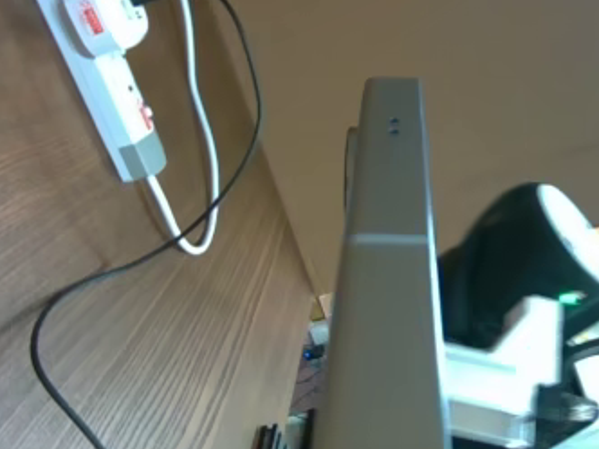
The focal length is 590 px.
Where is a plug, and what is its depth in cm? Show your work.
Pixel: (107, 18)
Opposite edges: (75, 29), (133, 4)
Size in pixels = sqrt((133 - 75)^2 + (29 - 4)^2) = 63 px
Actual size ≈ 4.6 cm
Depth = focal length * actual size / size in pixels = 590 * 4.6 / 63 = 43.1 cm
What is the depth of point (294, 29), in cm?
81.5
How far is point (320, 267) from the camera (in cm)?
101.6
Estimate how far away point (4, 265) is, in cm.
34.0
